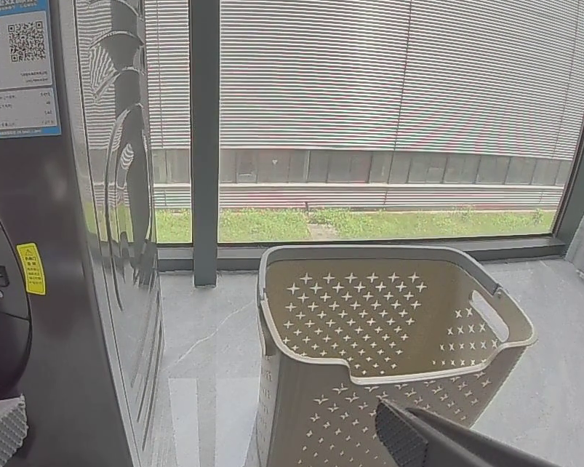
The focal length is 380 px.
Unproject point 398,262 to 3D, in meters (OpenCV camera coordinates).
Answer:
(0.189, 0.051, 0.682)

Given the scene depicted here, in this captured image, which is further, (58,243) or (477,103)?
(477,103)

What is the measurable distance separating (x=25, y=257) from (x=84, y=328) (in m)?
0.091

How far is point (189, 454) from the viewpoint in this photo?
0.621m

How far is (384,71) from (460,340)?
0.717m

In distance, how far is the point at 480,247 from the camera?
1.404 metres

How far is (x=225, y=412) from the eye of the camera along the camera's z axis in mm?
719

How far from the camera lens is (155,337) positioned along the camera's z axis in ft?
2.121

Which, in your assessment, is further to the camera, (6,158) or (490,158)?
(490,158)

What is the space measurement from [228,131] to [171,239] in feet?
1.200

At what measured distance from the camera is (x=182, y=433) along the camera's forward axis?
656 mm

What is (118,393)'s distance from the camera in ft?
1.248

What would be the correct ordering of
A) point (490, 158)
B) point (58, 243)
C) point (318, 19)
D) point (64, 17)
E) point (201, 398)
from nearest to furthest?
point (64, 17) < point (58, 243) < point (201, 398) < point (318, 19) < point (490, 158)

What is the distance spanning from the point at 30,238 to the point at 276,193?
900mm

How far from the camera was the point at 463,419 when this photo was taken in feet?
1.776

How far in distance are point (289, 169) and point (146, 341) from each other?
2.278ft

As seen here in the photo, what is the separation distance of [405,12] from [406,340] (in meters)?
0.820

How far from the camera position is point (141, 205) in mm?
485

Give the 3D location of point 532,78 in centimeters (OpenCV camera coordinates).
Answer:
(81.0, -48.4, 113.3)

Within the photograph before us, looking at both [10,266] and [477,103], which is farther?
[477,103]

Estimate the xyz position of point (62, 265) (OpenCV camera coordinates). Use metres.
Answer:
(-0.193, 0.030, 0.284)

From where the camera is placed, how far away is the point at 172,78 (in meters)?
0.840

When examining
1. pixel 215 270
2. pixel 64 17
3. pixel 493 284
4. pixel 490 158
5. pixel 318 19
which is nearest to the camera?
pixel 64 17
